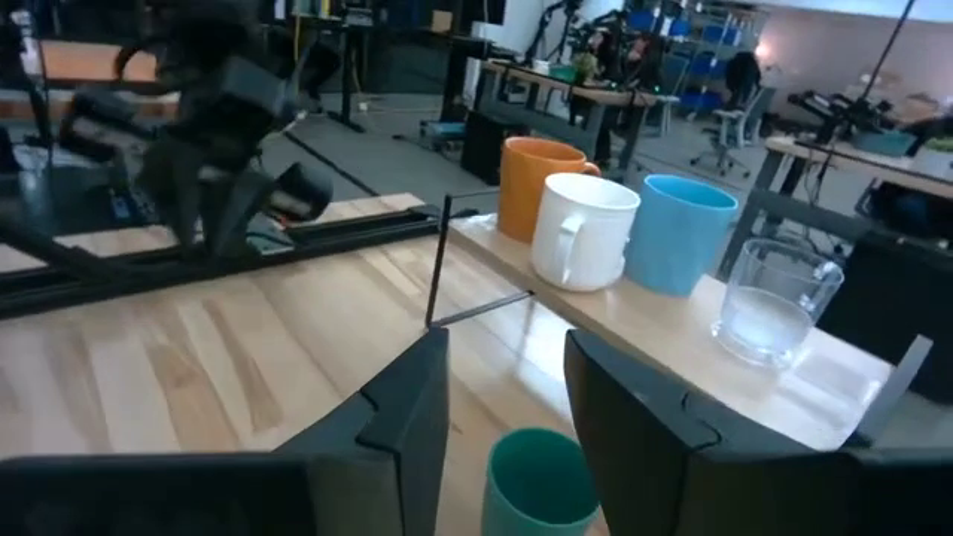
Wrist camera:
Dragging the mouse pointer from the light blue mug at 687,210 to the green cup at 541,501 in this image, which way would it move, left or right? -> Left.
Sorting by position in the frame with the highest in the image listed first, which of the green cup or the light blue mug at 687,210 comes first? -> The light blue mug.
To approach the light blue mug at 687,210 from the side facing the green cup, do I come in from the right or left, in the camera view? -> Left.
